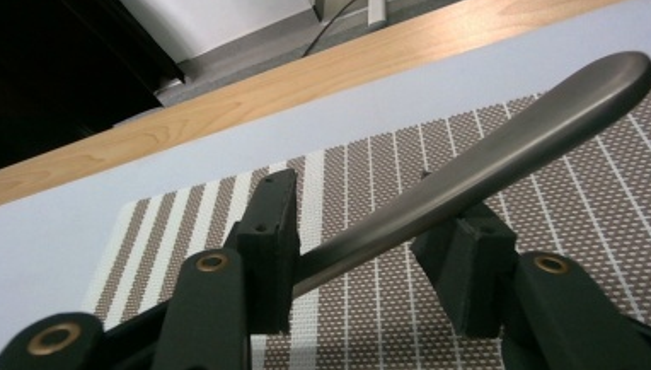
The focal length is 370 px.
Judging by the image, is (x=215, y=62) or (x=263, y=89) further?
(x=215, y=62)

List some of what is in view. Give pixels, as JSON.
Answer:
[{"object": "grey metal utensil handle", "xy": [512, 147]}]

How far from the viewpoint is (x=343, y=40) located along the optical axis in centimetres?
146.0

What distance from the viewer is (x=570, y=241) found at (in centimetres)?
12.3

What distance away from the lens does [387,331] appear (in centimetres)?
13.2

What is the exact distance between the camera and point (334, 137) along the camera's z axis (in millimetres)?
202

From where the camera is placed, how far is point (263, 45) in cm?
170.5

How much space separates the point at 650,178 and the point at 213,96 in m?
0.30

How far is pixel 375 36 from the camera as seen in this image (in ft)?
0.90

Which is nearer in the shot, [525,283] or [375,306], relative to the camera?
[525,283]

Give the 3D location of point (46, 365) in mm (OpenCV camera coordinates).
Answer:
(-37, 24, 49)

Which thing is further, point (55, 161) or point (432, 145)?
point (55, 161)

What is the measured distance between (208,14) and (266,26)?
0.26 m

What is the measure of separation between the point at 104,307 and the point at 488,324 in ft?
0.67

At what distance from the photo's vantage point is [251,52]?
1.73 meters

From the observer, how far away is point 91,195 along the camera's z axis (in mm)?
283

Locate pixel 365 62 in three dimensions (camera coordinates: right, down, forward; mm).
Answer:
(28, -87, 262)

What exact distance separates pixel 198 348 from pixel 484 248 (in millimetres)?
53
